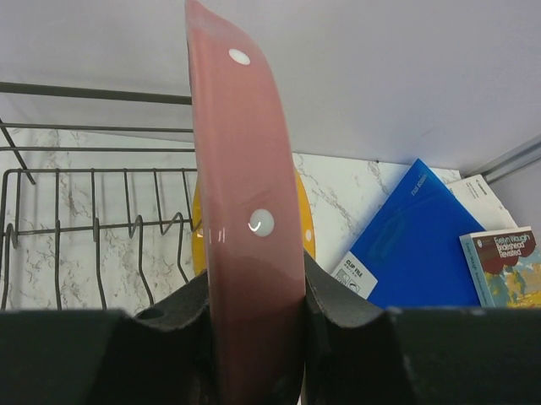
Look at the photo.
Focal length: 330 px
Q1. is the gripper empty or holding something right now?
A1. it's holding something, with its black fingers closed around a pink piece.

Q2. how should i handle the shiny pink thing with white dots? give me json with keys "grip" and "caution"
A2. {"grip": "hold it firmly but gently from both sides", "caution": "the surface looks smooth, so it could slip; lower it slowly"}

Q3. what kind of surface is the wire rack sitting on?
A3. it's on a white surface with a grey marble-like pattern.

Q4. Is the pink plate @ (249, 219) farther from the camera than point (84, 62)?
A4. no

